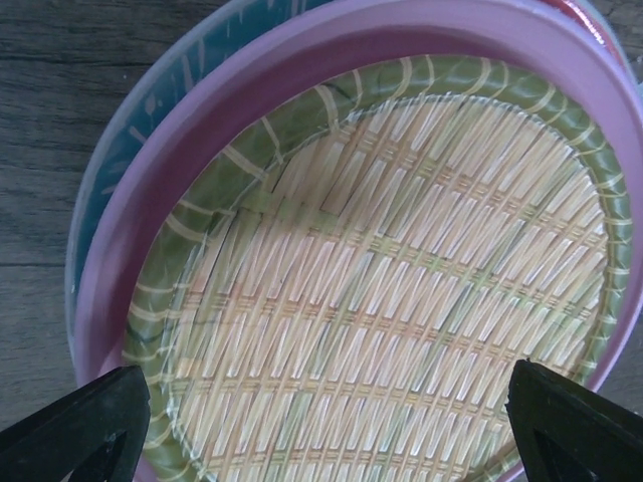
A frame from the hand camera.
Where does the pink plate seen at column 345, row 35 sit laterally compared with the fingertips?
Answer:
Looks like 0.4 cm right.
Lateral offset, tool tip to the woven plate seen at column 414, row 230?
Answer:
2.7 cm right.
What advance is still needed to bring the fingertips level with the woven plate seen at column 414, row 230?
Answer:
4.2 cm in the pointing direction.
Identify whether the end effector should move up or down in the wrist image to point at the pink plate seen at column 345, row 35.
Answer:
That's a move up.
